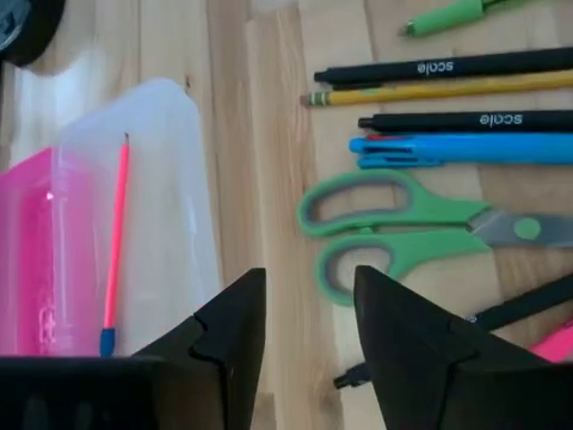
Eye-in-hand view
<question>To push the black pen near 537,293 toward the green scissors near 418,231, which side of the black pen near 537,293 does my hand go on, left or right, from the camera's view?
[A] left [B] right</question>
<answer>[B] right</answer>
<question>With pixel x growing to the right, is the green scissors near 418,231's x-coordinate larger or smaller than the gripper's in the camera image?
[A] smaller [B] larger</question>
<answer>[B] larger</answer>
